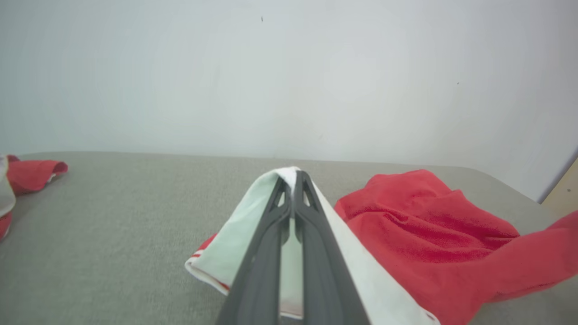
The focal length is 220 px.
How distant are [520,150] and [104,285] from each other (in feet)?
4.163

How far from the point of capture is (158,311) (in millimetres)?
167

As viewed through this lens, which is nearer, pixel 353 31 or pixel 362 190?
pixel 362 190

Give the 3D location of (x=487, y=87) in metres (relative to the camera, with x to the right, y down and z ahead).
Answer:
(0.621, -0.269, 0.659)

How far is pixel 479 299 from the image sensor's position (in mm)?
170

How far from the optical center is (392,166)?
514mm

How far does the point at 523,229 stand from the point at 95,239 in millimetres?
602

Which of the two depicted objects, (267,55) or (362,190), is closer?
(362,190)

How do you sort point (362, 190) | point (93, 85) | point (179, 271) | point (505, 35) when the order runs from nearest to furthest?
point (179, 271), point (362, 190), point (93, 85), point (505, 35)

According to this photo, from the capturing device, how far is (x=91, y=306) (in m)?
0.160

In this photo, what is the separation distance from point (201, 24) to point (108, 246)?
0.439 meters

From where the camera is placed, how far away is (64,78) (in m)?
0.424

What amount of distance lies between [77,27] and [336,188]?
575mm

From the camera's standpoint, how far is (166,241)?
22.2cm

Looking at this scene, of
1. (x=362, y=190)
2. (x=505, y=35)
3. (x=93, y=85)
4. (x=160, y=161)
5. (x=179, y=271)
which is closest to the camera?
(x=179, y=271)

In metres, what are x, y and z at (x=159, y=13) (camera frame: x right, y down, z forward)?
(-0.253, -0.312, 0.413)

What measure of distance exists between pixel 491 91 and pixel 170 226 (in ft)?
3.099

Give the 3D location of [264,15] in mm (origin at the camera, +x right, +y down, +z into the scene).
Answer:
(-51, -331, 451)

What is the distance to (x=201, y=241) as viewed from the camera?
0.748 ft

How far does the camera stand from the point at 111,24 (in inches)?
15.86

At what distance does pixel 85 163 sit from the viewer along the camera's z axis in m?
0.329

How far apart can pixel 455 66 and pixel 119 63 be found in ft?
2.762
